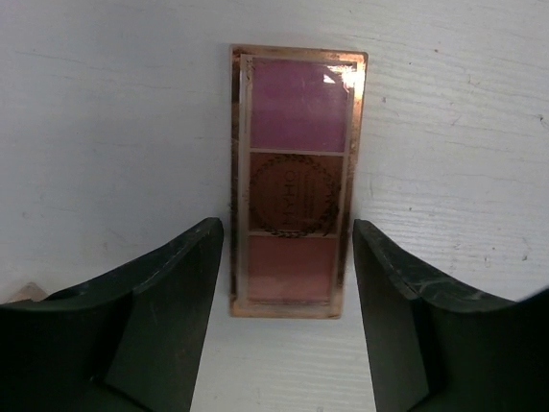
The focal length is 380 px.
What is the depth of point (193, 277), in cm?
11.2
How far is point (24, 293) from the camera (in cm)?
15.1
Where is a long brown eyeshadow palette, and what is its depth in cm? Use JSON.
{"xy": [298, 97], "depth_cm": 13.2}
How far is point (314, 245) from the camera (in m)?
0.148
